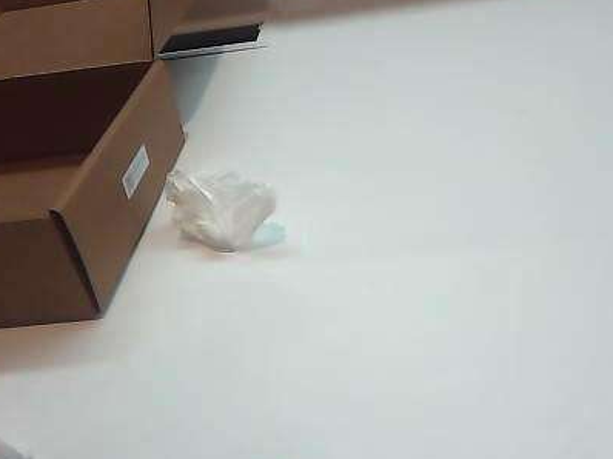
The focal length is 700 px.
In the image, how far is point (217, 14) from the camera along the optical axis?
719 millimetres

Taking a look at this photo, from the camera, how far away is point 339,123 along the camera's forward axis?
0.477 m

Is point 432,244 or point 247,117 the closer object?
point 432,244

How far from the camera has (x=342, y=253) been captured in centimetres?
35.8

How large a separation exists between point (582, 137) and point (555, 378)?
7.48 inches

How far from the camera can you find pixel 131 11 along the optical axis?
0.567 metres

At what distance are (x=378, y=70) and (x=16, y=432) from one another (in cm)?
36.5

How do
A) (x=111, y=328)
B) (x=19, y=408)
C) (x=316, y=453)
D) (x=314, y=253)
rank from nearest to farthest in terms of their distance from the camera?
(x=316, y=453) → (x=19, y=408) → (x=111, y=328) → (x=314, y=253)

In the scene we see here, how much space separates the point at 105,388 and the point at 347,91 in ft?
0.967

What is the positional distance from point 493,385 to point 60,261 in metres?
0.200

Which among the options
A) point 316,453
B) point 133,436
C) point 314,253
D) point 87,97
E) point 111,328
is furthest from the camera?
point 87,97

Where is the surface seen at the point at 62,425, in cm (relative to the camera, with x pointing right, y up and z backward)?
(-10.1, -8.1, -29.4)

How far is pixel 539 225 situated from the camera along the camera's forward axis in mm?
348

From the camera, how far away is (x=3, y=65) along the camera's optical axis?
0.504 meters

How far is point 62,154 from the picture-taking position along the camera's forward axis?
1.659ft

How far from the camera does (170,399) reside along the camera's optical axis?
29.6 cm

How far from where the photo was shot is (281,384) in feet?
0.957

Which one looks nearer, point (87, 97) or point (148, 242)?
point (148, 242)

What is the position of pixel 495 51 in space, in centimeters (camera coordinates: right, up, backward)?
(14.5, 13.6, -53.2)

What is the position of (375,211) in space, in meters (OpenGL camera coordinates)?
(0.038, 0.010, -0.383)

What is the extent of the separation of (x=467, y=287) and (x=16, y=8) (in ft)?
1.670

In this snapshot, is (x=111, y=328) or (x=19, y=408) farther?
(x=111, y=328)

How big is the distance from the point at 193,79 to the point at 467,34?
23.0 centimetres
